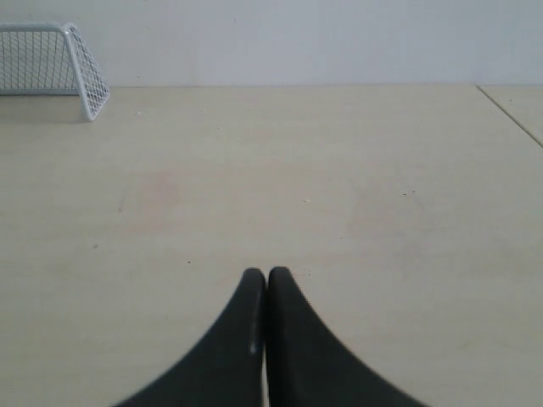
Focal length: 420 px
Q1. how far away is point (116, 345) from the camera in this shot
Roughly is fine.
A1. about 30 cm

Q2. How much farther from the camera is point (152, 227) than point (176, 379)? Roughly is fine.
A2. about 34 cm

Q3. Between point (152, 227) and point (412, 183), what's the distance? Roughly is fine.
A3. about 28 cm

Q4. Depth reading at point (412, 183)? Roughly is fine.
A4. about 47 cm

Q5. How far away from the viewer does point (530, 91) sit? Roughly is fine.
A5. about 69 cm

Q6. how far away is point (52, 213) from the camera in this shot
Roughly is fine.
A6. about 42 cm

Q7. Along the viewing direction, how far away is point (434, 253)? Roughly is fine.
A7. about 38 cm

